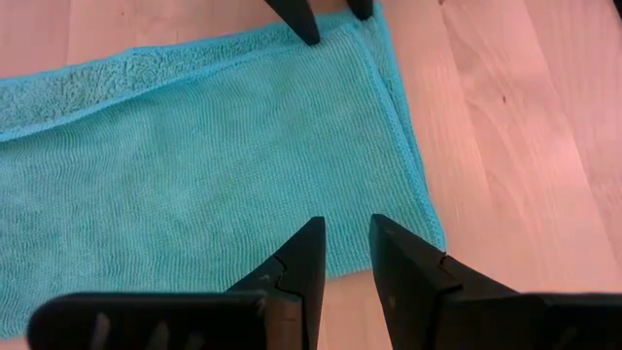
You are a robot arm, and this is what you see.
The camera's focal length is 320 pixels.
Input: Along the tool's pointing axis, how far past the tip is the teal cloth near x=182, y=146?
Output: About 73 millimetres.
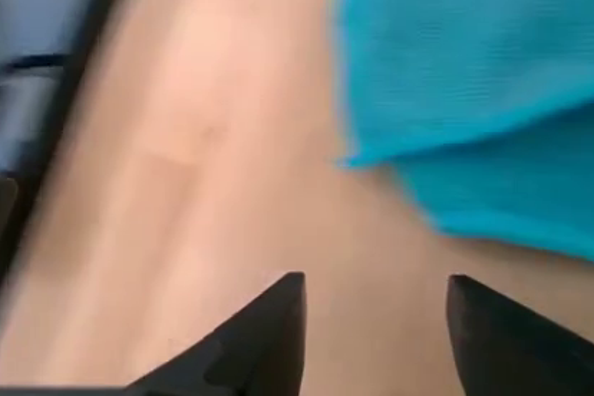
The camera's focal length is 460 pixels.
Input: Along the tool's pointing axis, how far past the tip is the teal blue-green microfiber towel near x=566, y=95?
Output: About 21 millimetres.
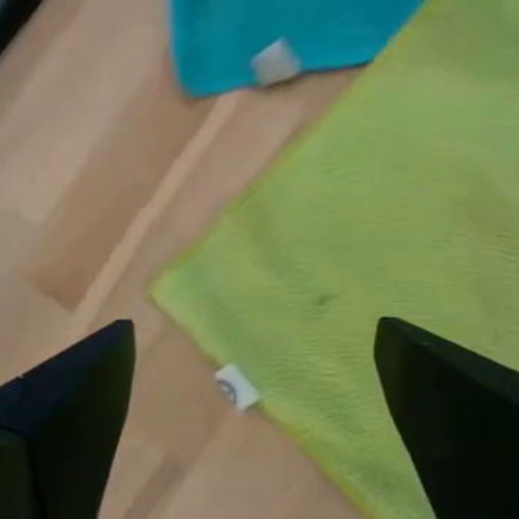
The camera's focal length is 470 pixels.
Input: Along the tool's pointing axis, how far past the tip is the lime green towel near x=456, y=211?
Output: About 113 millimetres.
